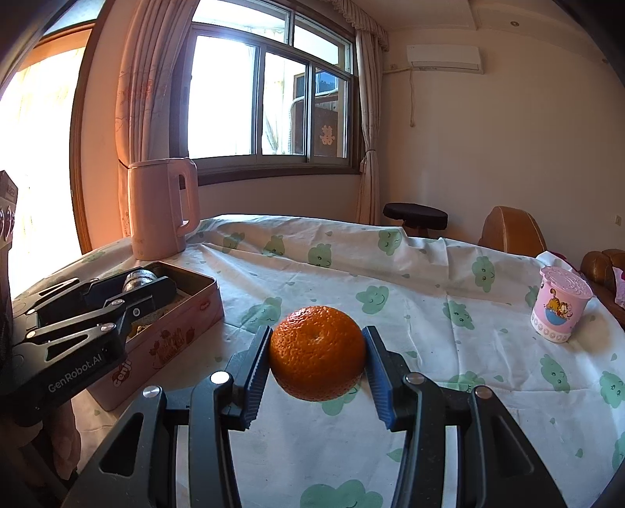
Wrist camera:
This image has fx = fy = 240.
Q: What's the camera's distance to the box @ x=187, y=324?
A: The distance from the camera to the box @ x=187, y=324 is 22.6 centimeters.
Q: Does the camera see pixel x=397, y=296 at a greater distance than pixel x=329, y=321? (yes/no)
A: Yes.
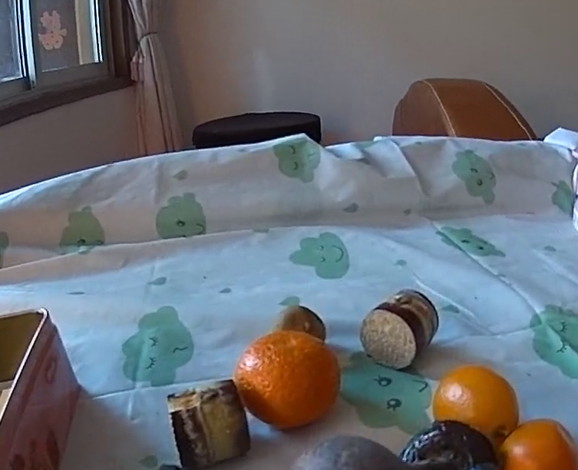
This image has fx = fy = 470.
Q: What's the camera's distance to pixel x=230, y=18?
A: The distance from the camera to pixel x=230, y=18 is 239.4 centimeters.
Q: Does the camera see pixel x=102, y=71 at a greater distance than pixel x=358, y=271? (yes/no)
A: Yes.
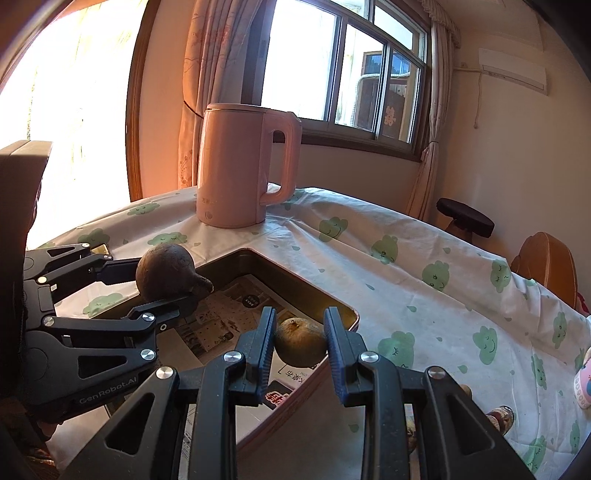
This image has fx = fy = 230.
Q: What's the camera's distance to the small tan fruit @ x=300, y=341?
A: The distance from the camera to the small tan fruit @ x=300, y=341 is 9.8 centimeters.
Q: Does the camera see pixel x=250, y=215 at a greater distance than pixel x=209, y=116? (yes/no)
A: Yes.
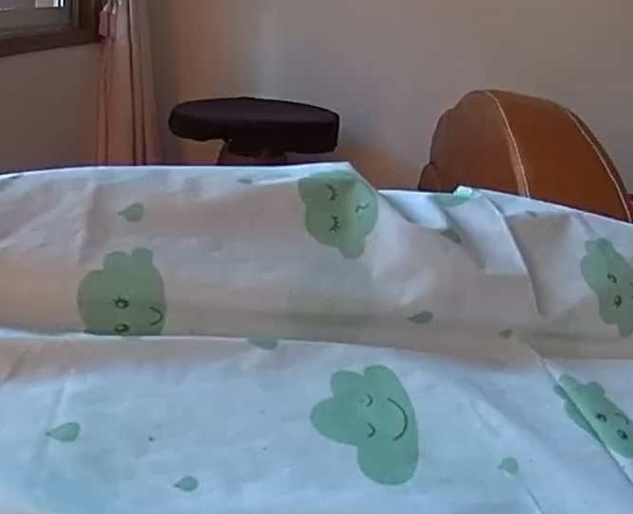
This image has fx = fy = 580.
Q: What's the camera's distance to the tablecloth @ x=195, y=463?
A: The distance from the camera to the tablecloth @ x=195, y=463 is 19.7 centimeters.
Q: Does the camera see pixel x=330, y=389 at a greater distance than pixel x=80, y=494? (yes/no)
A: Yes.
